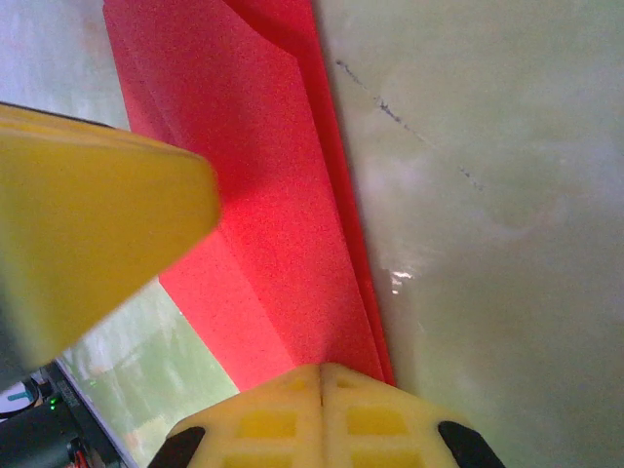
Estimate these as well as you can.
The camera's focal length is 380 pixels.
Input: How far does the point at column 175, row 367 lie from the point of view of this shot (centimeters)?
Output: The camera is 16.4 centimetres from the point at column 175, row 367.
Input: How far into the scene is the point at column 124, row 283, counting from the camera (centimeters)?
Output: Its depth is about 6.2 centimetres.
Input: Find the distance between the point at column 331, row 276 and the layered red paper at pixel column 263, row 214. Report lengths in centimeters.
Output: My estimate is 2.4 centimetres.
